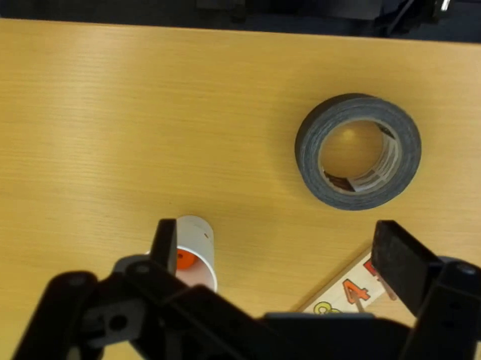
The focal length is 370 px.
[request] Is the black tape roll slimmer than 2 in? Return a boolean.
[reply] False
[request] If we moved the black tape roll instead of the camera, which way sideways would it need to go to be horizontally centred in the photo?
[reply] left
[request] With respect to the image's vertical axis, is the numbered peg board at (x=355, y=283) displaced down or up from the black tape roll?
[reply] down
